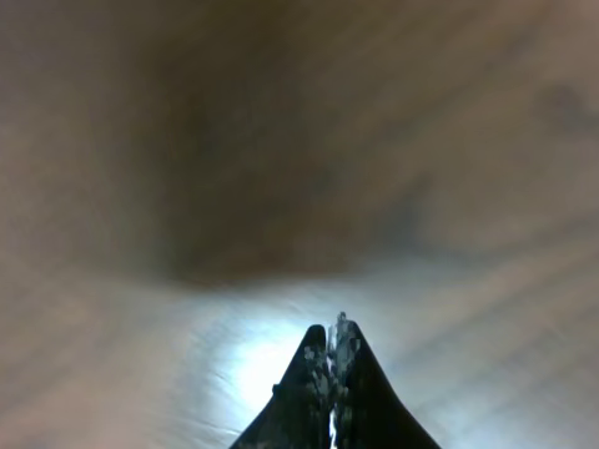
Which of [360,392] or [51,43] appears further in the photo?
[51,43]

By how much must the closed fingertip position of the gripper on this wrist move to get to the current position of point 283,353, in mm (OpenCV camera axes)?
(-10, 11, 49)

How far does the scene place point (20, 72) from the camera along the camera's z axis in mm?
133

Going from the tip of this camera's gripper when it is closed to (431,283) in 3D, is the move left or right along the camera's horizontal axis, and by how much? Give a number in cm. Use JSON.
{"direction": "right", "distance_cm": 4.2}

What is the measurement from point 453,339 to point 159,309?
10.4 cm

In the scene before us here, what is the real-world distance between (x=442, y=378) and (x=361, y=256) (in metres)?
0.055

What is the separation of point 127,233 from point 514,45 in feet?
0.477

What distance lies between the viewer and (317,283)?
5.54 inches

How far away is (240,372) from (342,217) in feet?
0.214

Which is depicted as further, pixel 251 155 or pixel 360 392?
pixel 251 155

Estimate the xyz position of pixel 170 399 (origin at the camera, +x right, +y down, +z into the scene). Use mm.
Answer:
(-45, 62, 145)

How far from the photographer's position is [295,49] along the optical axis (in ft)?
0.434

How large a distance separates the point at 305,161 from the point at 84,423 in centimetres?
12.0

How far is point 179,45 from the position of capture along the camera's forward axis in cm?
13.2

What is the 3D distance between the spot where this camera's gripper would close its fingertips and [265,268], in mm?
52

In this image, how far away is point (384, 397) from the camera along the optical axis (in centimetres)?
6.5

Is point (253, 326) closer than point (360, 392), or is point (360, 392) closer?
point (360, 392)

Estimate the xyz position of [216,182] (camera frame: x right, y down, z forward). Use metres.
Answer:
(-0.027, -0.014, 0.137)

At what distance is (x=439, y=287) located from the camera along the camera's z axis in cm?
14.1

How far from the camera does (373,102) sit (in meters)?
0.134

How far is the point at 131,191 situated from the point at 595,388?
0.183 metres

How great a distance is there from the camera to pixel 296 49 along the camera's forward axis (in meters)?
0.132

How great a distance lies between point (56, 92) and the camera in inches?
5.26

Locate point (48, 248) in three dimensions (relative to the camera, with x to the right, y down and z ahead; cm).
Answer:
(-8.3, 0.8, 13.9)

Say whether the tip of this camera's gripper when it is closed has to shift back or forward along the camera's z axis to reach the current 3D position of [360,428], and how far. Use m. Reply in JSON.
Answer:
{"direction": "back", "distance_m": 0.038}
